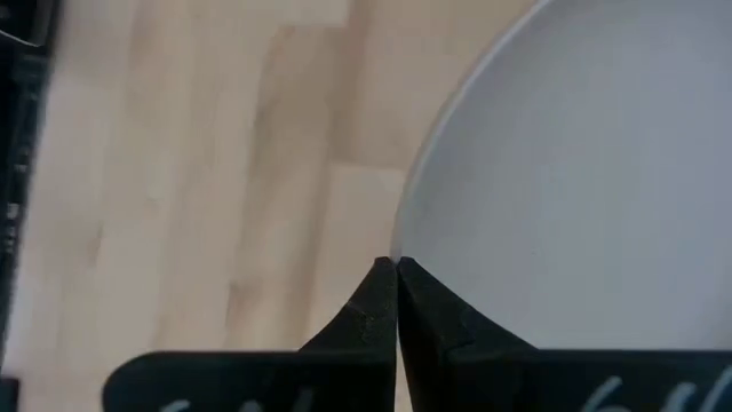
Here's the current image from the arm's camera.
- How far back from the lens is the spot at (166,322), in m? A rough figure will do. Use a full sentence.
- The spot at (166,322) lies at roughly 0.22 m from the camera.
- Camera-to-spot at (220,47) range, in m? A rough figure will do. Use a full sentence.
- Seen from the camera, the spot at (220,47) lies at a depth of 0.22 m.
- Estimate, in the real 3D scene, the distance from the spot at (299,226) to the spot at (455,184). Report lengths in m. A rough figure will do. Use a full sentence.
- The distance from the spot at (299,226) to the spot at (455,184) is 0.12 m.
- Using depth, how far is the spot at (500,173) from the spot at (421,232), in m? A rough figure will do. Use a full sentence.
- Measured in 3D, the distance from the spot at (500,173) to the spot at (421,232) is 0.03 m.
